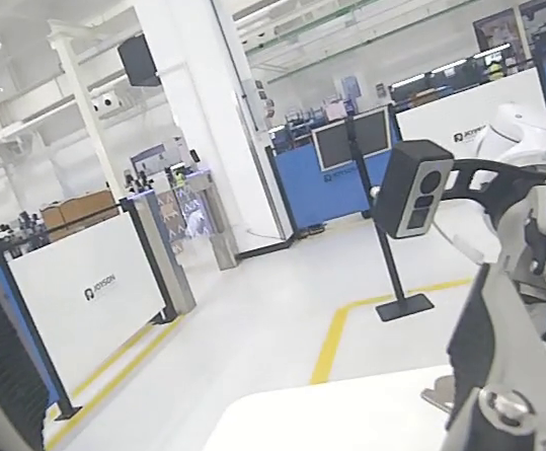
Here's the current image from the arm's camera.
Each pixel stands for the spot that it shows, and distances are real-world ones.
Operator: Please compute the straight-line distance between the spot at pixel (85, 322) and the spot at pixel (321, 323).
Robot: The spot at pixel (85, 322) and the spot at pixel (321, 323) sit about 166 centimeters from each other.
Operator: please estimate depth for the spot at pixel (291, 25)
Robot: Seen from the camera, the spot at pixel (291, 25) lies at a depth of 640 centimeters.
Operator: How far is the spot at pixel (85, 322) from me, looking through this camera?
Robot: The spot at pixel (85, 322) sits 331 centimeters from the camera.
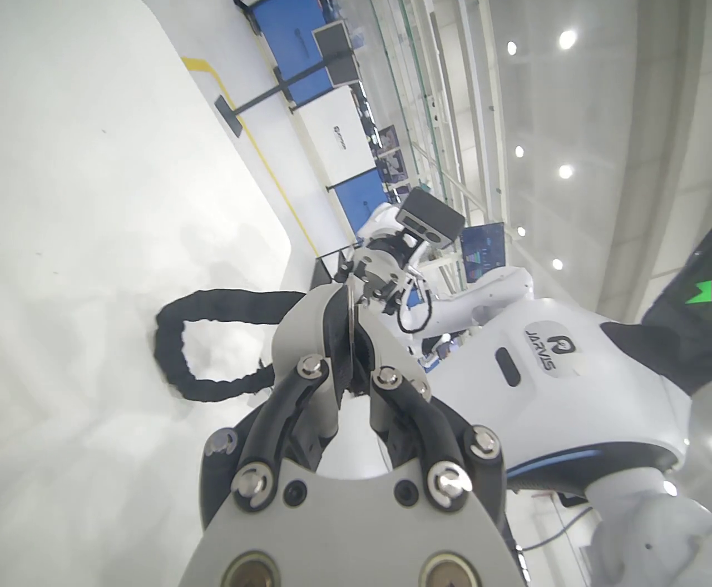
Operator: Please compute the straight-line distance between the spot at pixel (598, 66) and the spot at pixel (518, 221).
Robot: The spot at pixel (598, 66) and the spot at pixel (518, 221) sit about 267 centimeters from each other.
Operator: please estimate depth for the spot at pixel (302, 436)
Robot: Seen from the camera, the spot at pixel (302, 436) lies at a depth of 8 centimeters.
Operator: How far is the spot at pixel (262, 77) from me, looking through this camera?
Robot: The spot at pixel (262, 77) sits 313 centimeters from the camera.
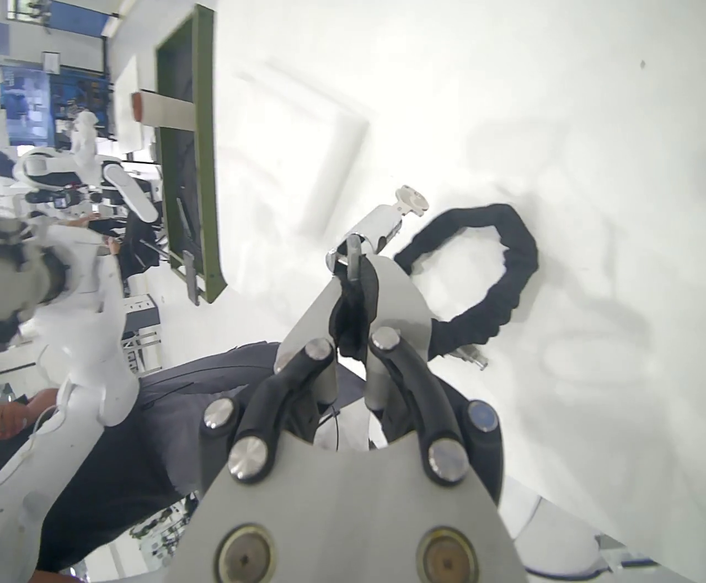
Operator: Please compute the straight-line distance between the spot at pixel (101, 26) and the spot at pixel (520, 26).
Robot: The spot at pixel (101, 26) and the spot at pixel (520, 26) sit about 635 centimeters from each other.
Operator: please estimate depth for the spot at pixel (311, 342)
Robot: Seen from the camera, the spot at pixel (311, 342) lies at a depth of 8 centimeters.
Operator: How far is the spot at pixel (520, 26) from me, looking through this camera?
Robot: The spot at pixel (520, 26) sits 19 centimeters from the camera.
